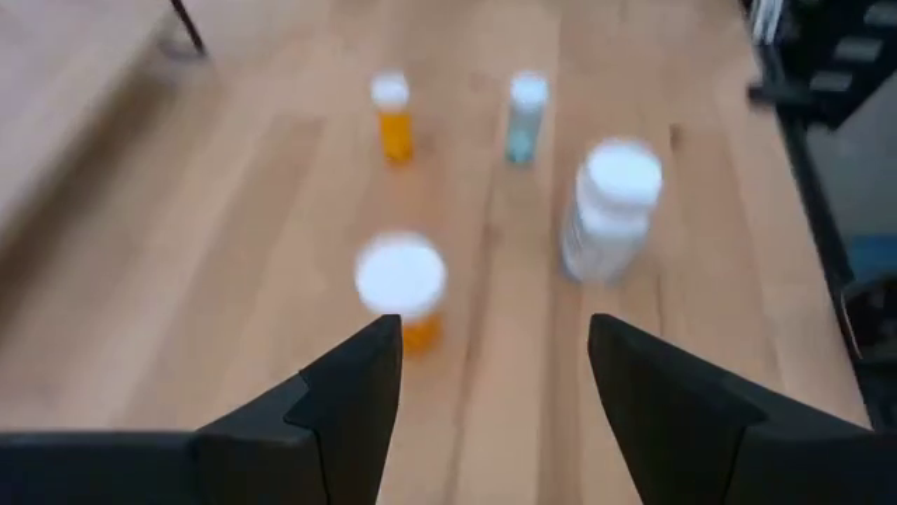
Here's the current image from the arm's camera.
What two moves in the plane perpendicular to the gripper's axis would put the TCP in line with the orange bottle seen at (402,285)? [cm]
3 left / 3 down
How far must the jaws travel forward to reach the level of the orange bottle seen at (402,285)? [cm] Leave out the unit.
11
